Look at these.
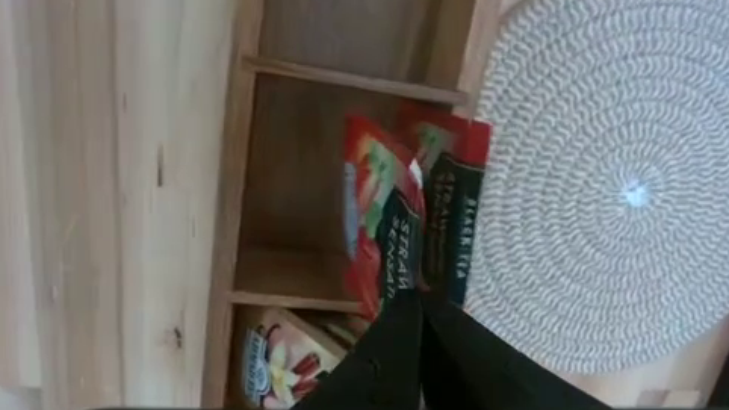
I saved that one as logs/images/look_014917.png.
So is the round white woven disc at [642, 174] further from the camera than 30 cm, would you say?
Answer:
No
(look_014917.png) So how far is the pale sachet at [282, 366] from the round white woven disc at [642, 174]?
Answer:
17.9 cm
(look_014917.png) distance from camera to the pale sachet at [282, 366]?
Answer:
17.5 cm
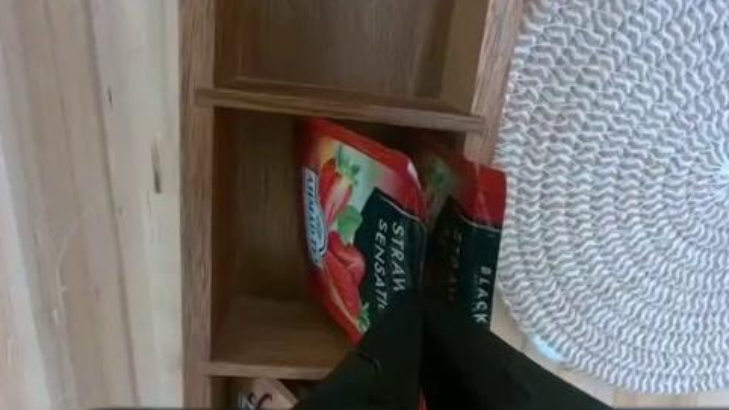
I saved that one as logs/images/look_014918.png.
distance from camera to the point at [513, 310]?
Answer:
18.7 cm
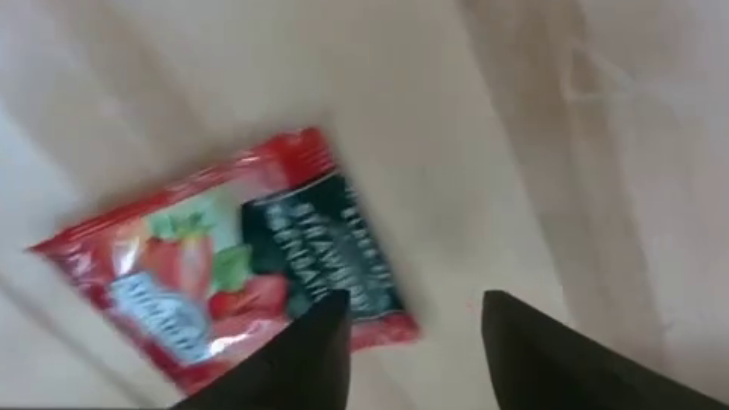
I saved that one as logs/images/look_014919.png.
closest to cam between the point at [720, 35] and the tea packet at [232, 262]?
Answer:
The point at [720, 35]
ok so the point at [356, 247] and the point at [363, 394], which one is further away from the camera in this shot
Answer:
The point at [363, 394]
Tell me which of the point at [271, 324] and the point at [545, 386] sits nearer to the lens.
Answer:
The point at [545, 386]
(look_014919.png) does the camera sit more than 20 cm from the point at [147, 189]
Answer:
No
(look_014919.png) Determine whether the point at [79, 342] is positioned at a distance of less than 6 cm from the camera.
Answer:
No
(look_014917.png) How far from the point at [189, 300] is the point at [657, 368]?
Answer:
25.2 cm
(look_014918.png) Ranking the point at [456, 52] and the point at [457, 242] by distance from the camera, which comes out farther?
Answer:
The point at [456, 52]
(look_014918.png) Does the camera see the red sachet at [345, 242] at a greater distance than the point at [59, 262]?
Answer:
No
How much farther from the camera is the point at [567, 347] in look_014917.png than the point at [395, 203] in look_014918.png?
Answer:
13.1 cm
